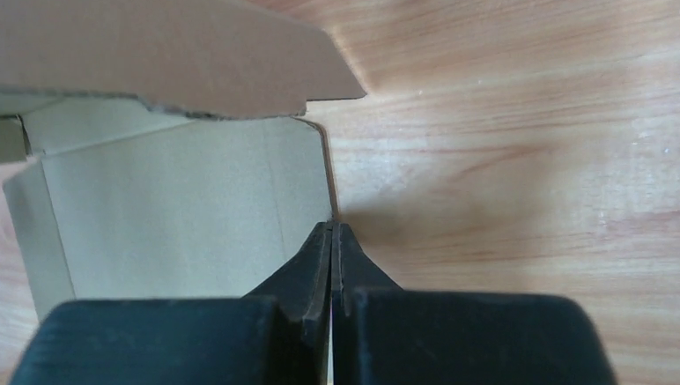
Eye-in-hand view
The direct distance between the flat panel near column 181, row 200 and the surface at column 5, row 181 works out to 188 millimeters.
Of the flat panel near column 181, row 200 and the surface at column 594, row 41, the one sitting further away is the flat panel near column 181, row 200.
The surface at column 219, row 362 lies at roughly 31 millimeters from the camera.
